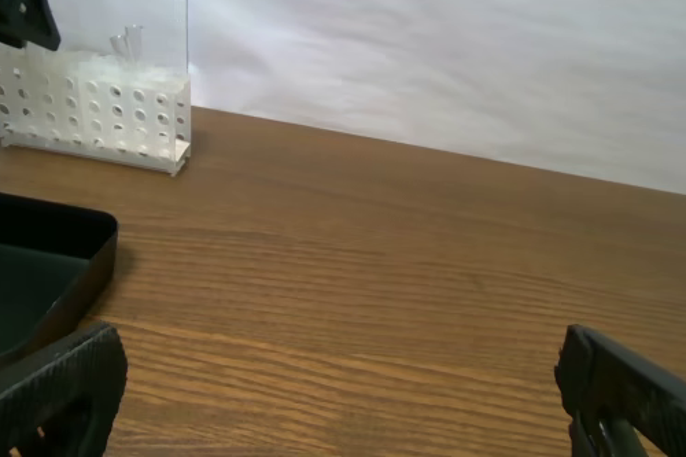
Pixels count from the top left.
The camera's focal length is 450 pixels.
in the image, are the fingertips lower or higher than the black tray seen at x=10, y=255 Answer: lower
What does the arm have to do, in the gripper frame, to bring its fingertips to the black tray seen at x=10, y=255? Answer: 0.244 m to the left, then 0.107 m down, then 0.194 m forward
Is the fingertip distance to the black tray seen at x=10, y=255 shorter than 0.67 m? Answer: yes
